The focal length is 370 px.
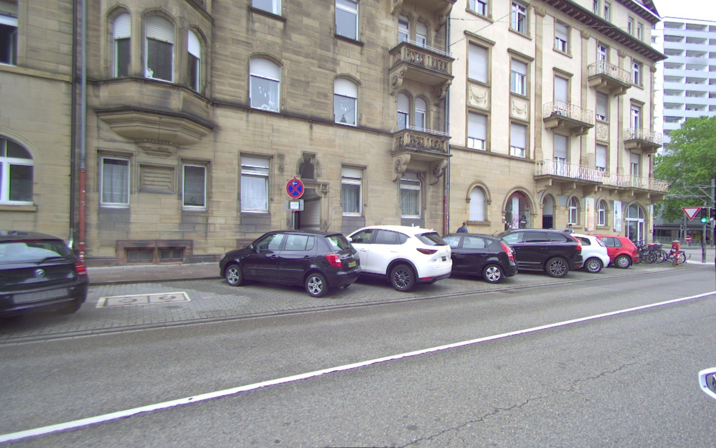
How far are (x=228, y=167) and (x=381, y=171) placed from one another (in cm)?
668

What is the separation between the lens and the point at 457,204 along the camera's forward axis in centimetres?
1920

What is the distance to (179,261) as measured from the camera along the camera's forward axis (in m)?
12.3

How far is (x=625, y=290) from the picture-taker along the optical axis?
33.2ft

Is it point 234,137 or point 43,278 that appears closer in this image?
point 43,278

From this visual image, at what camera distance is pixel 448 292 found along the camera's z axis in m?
9.71

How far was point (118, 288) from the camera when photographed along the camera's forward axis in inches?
332

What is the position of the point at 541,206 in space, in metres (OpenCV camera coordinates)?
(11.93, -1.29, 24.28)

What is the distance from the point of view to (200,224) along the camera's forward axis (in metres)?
12.7

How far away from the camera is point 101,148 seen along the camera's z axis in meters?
11.4

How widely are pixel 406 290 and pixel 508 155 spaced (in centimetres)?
1489

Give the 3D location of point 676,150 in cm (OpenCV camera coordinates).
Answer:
(5564, -1289, 6466)

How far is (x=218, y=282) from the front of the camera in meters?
9.69

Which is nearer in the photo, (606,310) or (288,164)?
(606,310)

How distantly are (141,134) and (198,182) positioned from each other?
244 cm

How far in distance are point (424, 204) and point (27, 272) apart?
49.2ft

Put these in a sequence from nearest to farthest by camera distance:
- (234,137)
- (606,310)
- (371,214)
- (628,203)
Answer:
1. (606,310)
2. (234,137)
3. (371,214)
4. (628,203)

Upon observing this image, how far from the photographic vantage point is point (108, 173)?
11667 millimetres

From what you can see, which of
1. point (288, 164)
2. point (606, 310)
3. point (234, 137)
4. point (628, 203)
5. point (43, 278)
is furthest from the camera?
point (628, 203)

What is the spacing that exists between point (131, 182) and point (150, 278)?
12.3ft

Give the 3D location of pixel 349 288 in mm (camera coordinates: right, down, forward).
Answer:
(-299, 1520, 9421)

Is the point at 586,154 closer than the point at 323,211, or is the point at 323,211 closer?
the point at 323,211

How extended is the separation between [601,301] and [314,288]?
6663mm
